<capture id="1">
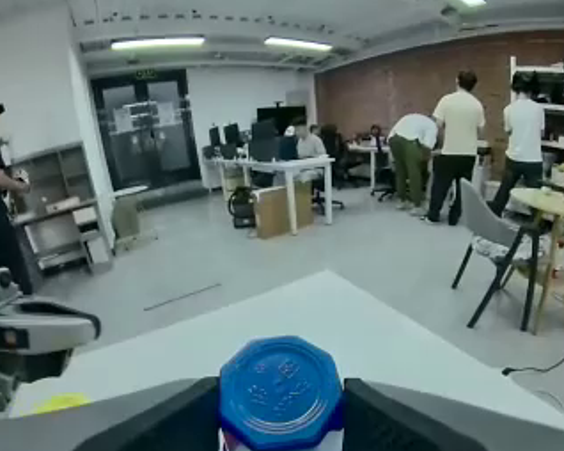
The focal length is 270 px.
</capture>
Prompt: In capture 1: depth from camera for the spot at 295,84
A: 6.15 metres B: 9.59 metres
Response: A: 6.15 metres

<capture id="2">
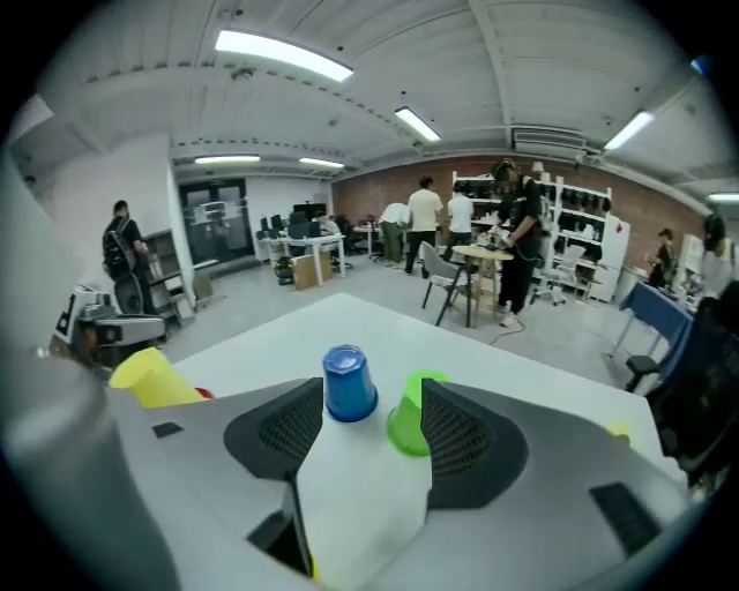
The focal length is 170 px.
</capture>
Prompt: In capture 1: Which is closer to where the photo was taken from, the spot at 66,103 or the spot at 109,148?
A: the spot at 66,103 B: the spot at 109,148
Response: A: the spot at 66,103

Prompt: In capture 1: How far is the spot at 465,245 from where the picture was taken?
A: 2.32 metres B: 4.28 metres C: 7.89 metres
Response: A: 2.32 metres

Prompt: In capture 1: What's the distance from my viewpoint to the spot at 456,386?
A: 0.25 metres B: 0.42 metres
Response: A: 0.25 metres

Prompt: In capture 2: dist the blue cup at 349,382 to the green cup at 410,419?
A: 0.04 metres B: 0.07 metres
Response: B: 0.07 metres

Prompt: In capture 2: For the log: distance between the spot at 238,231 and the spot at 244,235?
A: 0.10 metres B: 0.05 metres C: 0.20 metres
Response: C: 0.20 metres

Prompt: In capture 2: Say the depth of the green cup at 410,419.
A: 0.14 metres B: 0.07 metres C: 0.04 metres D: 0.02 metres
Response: A: 0.14 metres

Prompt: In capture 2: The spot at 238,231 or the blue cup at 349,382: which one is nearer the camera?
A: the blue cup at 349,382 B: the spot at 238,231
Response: A: the blue cup at 349,382

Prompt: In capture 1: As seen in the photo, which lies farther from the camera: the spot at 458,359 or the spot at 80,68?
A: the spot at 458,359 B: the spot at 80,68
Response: B: the spot at 80,68

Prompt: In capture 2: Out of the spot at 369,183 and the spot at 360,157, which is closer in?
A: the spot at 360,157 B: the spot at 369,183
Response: A: the spot at 360,157

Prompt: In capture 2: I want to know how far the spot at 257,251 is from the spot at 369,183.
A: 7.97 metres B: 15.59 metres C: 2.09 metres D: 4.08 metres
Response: D: 4.08 metres

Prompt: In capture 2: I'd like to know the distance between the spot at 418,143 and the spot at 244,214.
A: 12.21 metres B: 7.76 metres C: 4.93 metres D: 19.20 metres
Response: C: 4.93 metres

